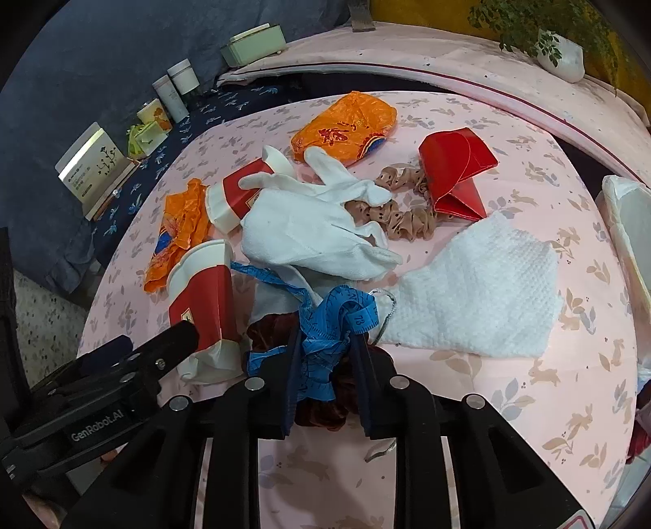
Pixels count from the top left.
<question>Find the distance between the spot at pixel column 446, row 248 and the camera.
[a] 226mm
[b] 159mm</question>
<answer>b</answer>
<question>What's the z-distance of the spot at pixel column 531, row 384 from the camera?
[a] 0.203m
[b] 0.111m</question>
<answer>b</answer>
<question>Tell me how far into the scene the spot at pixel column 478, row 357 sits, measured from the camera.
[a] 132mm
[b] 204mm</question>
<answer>a</answer>
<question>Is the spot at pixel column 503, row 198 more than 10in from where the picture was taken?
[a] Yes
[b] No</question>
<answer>b</answer>
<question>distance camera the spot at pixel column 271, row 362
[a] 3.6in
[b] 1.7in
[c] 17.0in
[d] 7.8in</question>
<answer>a</answer>
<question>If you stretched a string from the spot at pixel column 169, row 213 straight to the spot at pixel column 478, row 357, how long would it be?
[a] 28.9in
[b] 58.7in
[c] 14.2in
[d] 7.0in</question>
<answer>c</answer>
